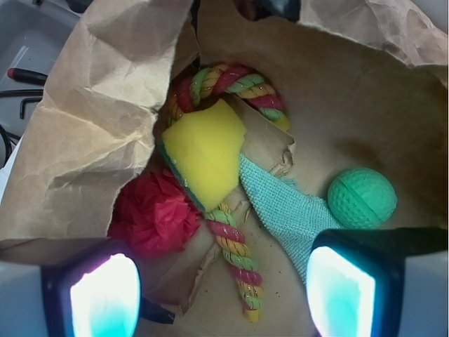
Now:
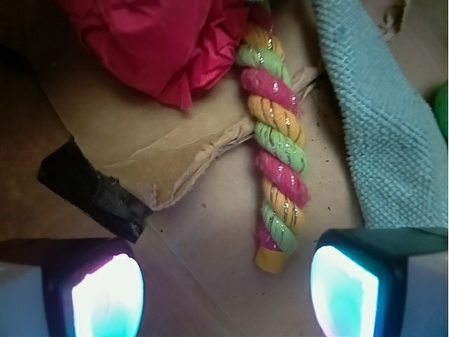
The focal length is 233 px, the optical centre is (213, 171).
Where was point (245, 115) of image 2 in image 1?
[214, 242]
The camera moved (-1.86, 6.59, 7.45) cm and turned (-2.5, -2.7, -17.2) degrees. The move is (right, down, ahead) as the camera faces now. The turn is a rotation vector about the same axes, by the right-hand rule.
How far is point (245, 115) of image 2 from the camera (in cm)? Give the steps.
In image 1: (214, 242)
Lens distortion: small
Without the rotation = (214, 242) rotated by (2.5, 2.7, 17.2) degrees = (205, 230)
Shift in y = 230 - 115 = 115 px
Pixels from centre = 230 - 171 = 59 px
Depth = (focal length · move down - pixels from centre · move ahead) / shift = (233 · 6.59 - 59 · 7.45) / 115 = (1535.47 - 439.55) / 115 = 1095.92 / 115 = 9.5 cm
